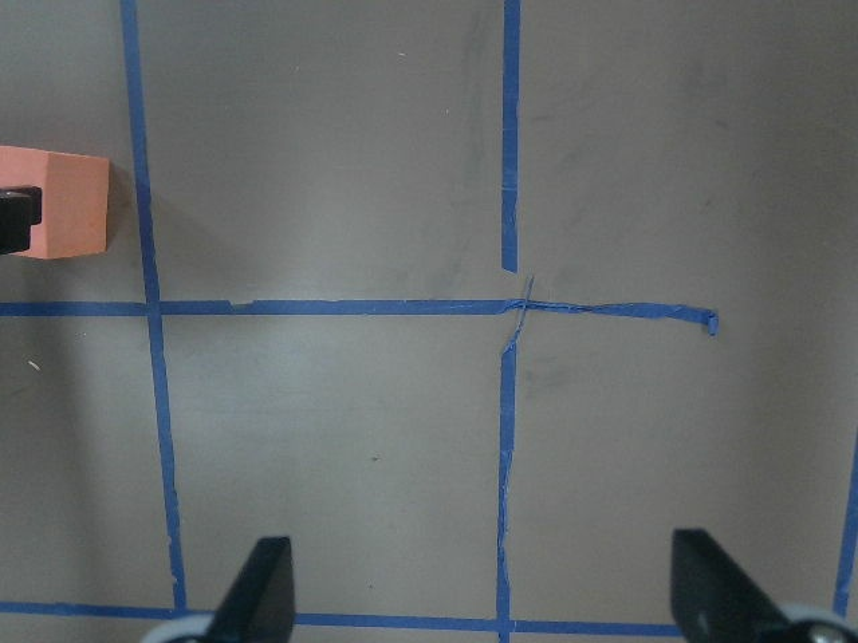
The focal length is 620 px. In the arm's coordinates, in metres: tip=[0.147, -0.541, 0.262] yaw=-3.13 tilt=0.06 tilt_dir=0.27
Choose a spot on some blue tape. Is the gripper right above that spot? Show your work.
Blue tape: pixel (510, 149)
Going straight down, the gripper lands at: (476, 362)
Error right in the picture: about 0.023 m
Error up in the picture: about 0.139 m
Picture right, in the arm's axes = (cos(yaw), sin(yaw)) = (cos(-3.13), sin(-3.13)) = (-1.000, -0.012)
Picture up, in the arm's axes = (-sin(yaw), cos(yaw)) = (0.012, -1.000)
Move = error right * picture right + error up * picture up = 0.023 * (-1.000, -0.012) + 0.139 * (0.012, -1.000) = (-0.021, -0.139) m
Target = tip + move = (0.147, -0.541) + (-0.021, -0.139) = (0.126, -0.680) m
Length of the move = sqrt((-0.021)^2 + (-0.139)^2) = 0.141 m
Lined up (within 0.02 m)? 0.141 >= 0.02, so no
